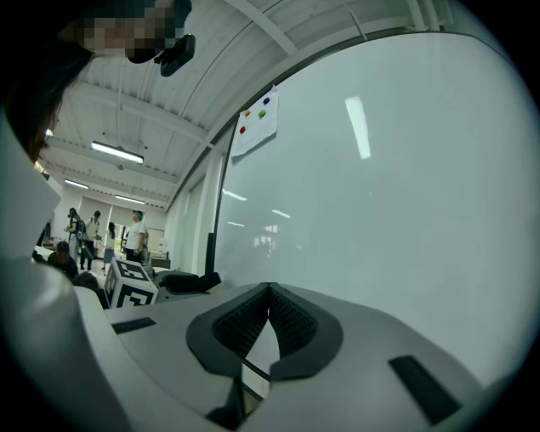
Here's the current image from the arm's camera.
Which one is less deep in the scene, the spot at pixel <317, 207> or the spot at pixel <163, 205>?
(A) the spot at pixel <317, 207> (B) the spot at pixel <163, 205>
A
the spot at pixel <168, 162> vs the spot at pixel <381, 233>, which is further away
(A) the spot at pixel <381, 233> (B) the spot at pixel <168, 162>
B
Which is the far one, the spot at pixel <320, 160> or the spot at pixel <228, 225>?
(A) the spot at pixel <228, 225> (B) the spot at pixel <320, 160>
A
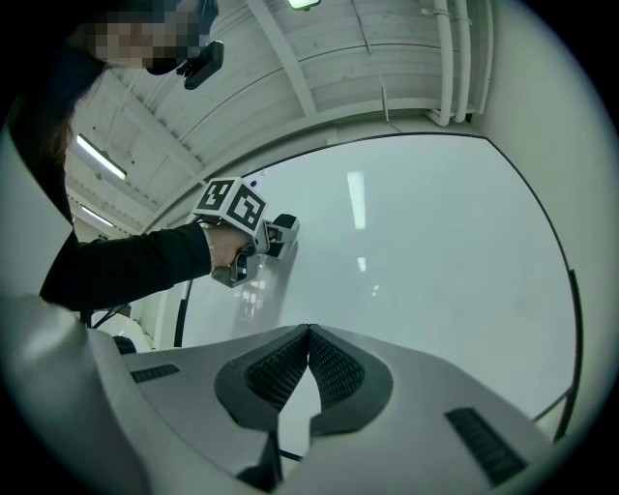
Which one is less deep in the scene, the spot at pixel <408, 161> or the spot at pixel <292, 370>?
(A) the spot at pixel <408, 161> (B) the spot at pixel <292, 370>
B
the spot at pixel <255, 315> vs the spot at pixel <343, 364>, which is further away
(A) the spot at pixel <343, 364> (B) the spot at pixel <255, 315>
B
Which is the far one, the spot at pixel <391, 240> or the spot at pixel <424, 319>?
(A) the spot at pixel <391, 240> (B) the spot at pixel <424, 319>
A
